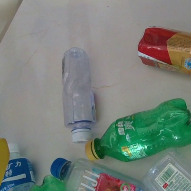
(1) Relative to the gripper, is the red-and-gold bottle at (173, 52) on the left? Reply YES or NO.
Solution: NO
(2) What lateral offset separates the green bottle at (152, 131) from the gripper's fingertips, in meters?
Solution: right: 0.065 m
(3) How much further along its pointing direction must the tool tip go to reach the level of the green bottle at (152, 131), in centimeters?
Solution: 11.2 cm
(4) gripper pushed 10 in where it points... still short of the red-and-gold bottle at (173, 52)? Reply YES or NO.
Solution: NO
